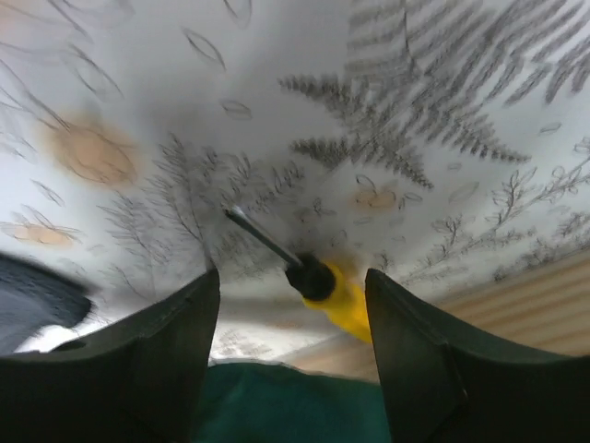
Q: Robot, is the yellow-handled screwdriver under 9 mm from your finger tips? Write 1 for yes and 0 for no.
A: 0
